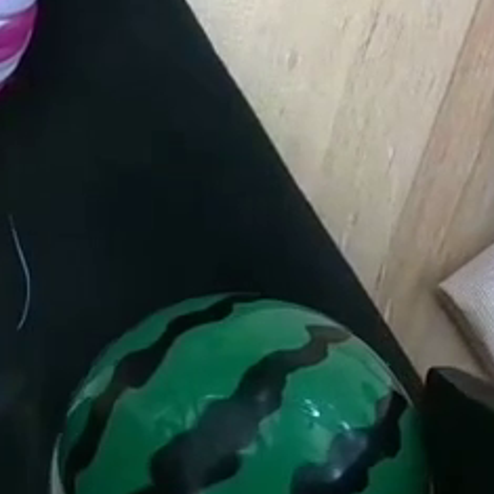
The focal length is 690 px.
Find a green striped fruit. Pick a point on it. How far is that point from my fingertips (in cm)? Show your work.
Where the fingertips would meet: pixel (246, 396), depth: about 10.9 cm
Green striped fruit: pixel (238, 476), depth: about 8.7 cm
Ahead = object depth - fingertip depth = 8.7 - 10.9 = -2.2 cm
Right of the fingertips: about -0.3 cm
Down from the fingertips: about 0.7 cm
Total distance = sqrt(ahead^2 + right^2 + down^2) = sqrt((-2.2)^2 + (-0.3)^2 + 0.7^2) = 2.3 cm
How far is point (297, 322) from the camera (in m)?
0.102
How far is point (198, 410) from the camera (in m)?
0.090
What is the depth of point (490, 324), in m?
0.144
